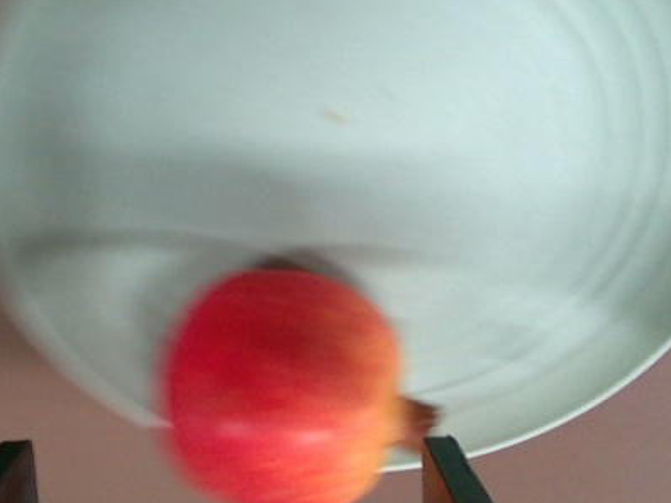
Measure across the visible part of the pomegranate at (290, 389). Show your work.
True size ≈ 7.6 cm
Opposite edges: (171, 454), (395, 334)
Size in pixels = √((395 − 171)² + (454 − 334)²) = 254 px
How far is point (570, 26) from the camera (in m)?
0.169
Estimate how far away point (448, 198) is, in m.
0.202
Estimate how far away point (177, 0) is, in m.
0.172
